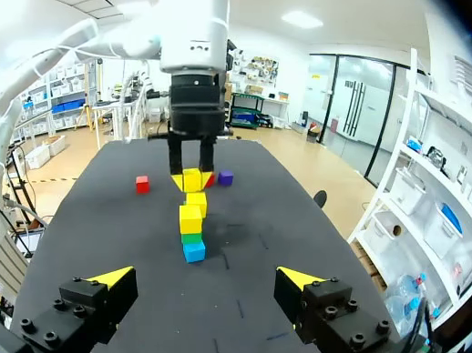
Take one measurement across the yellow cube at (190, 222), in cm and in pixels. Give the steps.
Actual span ≈ 4.0 cm
Opposite edges: (190, 206), (190, 233)
Span in the image = 233 - 206 = 27 px
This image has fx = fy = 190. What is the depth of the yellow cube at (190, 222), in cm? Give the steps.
Distance from the camera = focal length · actual span / span in the image = 190 · 4.0 / 27 = 28.1 cm
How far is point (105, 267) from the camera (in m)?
0.27
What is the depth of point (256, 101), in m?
4.05
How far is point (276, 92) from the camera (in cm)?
401.4
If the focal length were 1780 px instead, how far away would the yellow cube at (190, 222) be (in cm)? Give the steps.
Distance from the camera = focal length · actual span / span in the image = 1780 · 4.0 / 27 = 263.7 cm
